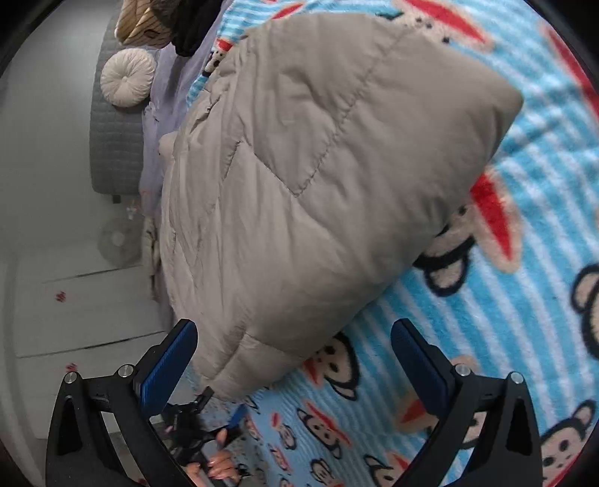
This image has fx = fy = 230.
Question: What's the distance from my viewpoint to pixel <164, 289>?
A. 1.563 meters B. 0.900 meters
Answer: B.

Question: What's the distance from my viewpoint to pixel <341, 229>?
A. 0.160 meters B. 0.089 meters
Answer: B.

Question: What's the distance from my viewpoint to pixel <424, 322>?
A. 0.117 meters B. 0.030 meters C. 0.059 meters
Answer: A.

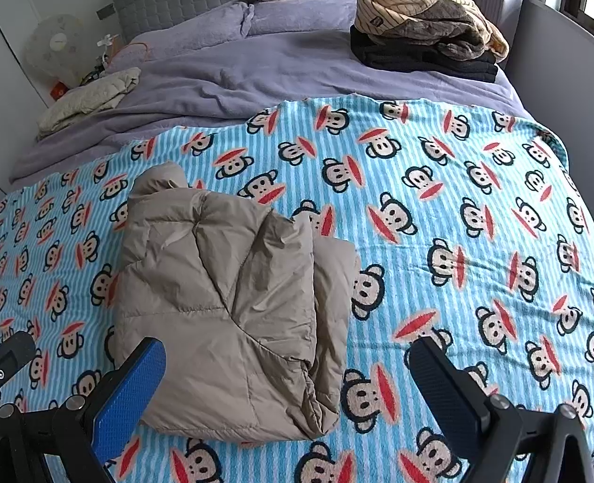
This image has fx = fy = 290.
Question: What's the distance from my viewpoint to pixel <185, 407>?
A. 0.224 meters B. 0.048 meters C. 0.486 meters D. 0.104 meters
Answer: A.

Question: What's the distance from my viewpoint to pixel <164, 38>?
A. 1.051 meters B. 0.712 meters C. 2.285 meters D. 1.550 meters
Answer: A.

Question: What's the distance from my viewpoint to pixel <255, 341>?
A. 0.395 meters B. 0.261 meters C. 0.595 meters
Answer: B.

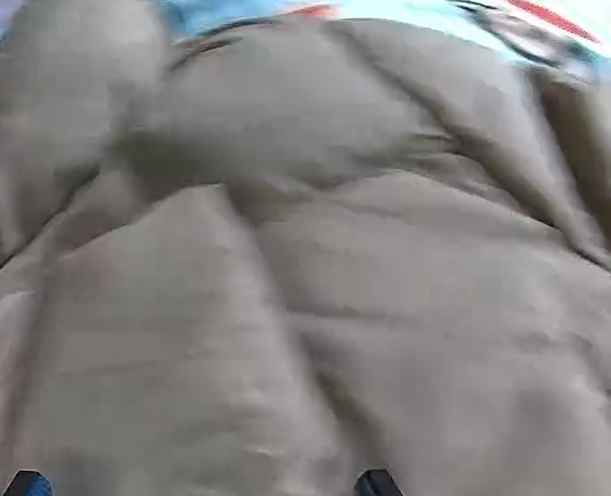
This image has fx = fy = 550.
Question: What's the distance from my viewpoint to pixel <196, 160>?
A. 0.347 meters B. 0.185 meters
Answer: B.

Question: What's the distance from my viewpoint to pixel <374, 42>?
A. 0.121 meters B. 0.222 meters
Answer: B.

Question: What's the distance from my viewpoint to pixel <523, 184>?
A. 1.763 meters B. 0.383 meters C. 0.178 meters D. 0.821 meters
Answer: C.

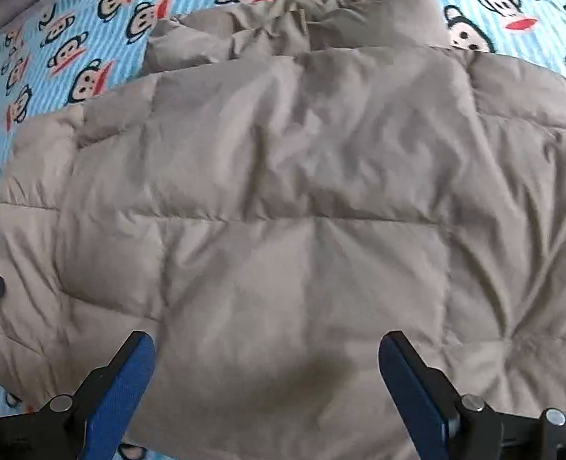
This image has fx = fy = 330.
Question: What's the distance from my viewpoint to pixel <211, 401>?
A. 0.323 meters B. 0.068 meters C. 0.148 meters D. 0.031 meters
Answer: C.

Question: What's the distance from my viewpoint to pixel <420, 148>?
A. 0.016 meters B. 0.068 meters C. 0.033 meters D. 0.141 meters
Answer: D.

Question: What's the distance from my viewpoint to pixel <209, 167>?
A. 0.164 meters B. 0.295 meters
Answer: A.

